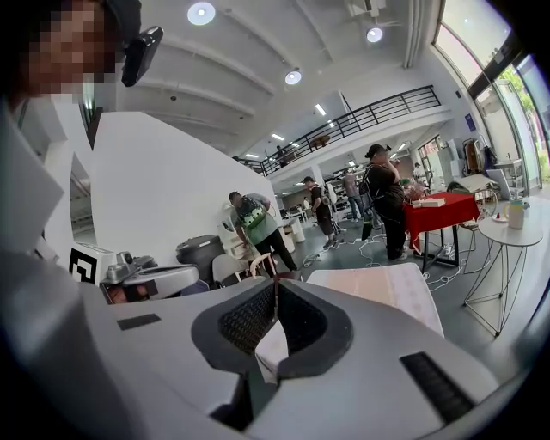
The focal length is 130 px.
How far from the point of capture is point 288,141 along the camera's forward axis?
7.782 meters

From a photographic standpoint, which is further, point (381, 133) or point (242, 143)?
point (242, 143)

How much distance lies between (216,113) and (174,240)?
6.078 m

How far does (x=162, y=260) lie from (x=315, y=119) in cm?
845.7

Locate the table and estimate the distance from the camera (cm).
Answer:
[378,289], 45.2 cm

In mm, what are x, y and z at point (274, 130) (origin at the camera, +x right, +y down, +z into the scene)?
(-114, -4646, 6204)

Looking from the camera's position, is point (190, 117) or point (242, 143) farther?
point (242, 143)

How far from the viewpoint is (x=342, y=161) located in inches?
195.10

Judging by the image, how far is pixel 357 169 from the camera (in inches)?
148.70

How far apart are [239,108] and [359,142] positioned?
5.183m

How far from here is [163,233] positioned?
5.054 ft

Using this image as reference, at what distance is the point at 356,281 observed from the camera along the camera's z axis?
0.572 meters

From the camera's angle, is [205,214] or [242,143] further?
[242,143]

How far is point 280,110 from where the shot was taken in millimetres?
5049

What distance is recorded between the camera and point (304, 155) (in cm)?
485.6

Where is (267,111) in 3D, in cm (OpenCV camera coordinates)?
(-43.5, -511.0, 526.3)

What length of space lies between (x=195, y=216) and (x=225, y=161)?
1497 mm

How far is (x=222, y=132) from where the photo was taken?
237.98 inches
